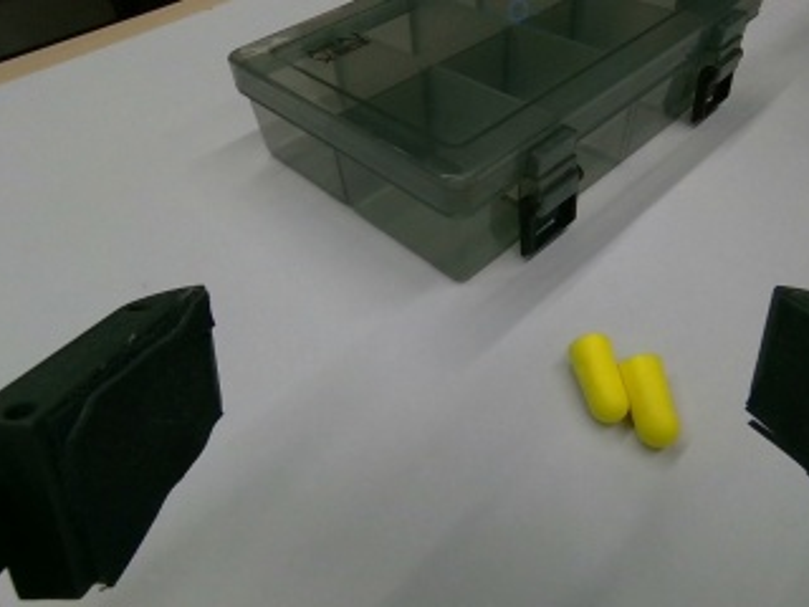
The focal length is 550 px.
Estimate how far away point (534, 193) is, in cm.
17.9
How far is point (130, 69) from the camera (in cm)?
32.5
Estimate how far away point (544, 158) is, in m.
0.17
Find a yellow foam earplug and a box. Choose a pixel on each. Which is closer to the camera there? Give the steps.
Yellow foam earplug: pixel (592, 357), depth ~ 15.5 cm
Box: pixel (453, 110), depth ~ 18.6 cm
Depths: 15.5 < 18.6
Closer: yellow foam earplug
